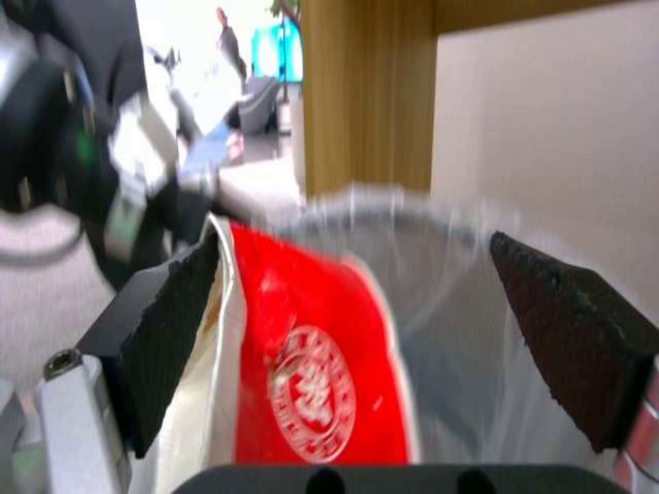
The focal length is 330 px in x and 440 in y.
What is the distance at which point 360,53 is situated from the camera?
52.3cm

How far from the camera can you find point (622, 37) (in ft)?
2.23

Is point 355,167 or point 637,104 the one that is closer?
point 355,167

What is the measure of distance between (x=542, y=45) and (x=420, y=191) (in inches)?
16.50

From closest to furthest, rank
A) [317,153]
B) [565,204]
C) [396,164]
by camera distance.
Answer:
[317,153] → [396,164] → [565,204]

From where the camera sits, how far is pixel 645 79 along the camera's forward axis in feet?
2.19

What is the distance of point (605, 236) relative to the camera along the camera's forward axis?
75.9 centimetres

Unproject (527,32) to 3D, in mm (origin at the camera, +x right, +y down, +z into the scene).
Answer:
(463, -377, 770)

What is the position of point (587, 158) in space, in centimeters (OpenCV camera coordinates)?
(59.2, -15.2, 75.5)

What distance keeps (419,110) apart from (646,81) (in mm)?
467

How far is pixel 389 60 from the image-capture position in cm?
57.8

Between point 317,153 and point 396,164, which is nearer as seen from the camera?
point 317,153

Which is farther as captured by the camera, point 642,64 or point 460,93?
point 460,93

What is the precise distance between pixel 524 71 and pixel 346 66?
0.56 meters

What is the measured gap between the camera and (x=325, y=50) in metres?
0.47

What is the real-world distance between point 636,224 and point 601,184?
3.61 inches

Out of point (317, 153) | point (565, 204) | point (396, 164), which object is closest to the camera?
point (317, 153)

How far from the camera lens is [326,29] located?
47.1cm

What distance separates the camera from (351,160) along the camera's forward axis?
0.53 metres

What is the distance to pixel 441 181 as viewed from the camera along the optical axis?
100.5 centimetres

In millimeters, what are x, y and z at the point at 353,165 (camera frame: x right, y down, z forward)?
(36, -98, 532)

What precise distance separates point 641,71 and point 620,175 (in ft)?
0.53

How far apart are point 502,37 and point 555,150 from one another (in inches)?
9.69
